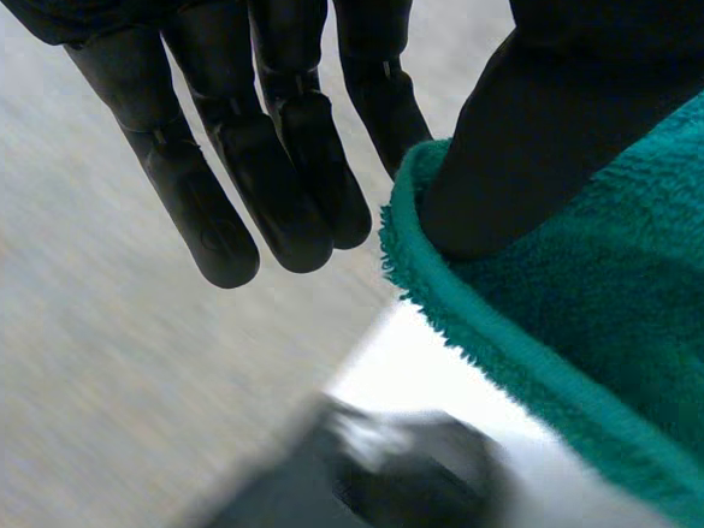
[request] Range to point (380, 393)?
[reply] From where the picture was taken, point (380, 393) is about 19.7 in away.
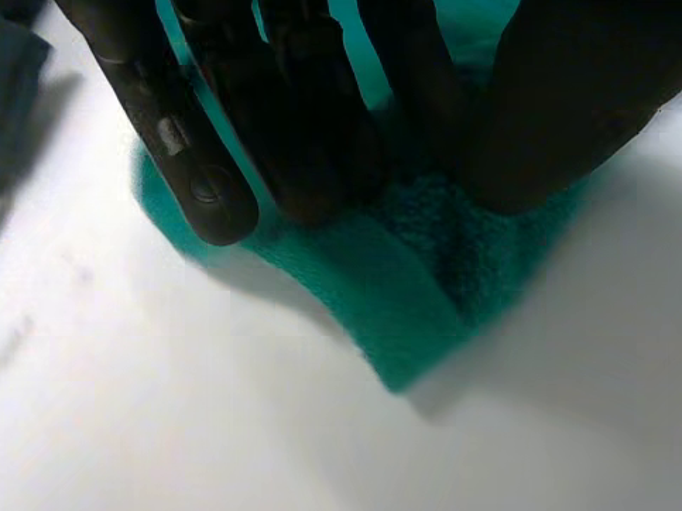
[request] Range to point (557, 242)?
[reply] From where the picture was taken, point (557, 242) is about 5.8 in away.
